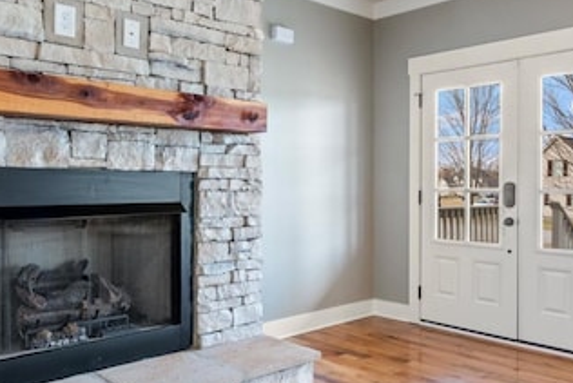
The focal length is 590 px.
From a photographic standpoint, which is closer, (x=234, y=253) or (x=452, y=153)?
(x=234, y=253)

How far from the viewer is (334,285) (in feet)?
15.5

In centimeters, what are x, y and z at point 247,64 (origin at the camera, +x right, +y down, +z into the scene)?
(-21, -67, 311)

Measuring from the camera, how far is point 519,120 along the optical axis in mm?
4105

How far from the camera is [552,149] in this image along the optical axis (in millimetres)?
3981

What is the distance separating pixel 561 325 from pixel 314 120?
223 cm

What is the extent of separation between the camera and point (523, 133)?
4.09 m

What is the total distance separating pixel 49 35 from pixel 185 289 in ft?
4.32

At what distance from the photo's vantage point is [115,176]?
2.64 m

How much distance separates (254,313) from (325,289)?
1.56 meters

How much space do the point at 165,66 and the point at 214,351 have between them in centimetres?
139

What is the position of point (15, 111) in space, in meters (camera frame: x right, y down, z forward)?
(-0.99, -0.29, 2.15)

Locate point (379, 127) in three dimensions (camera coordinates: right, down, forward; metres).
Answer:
(0.79, -0.54, 4.99)

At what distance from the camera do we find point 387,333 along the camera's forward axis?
4.46 meters

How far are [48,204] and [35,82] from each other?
1.71ft

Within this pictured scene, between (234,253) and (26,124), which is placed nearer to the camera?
(26,124)

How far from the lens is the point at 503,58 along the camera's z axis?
417cm

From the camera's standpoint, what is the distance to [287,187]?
435 cm

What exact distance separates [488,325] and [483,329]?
54 millimetres

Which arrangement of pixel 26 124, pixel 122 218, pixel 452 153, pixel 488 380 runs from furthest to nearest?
pixel 452 153, pixel 488 380, pixel 122 218, pixel 26 124

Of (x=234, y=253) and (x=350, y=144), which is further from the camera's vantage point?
(x=350, y=144)

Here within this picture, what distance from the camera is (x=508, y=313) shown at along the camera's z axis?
4.20m

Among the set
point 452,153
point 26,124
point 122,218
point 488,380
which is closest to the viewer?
point 26,124
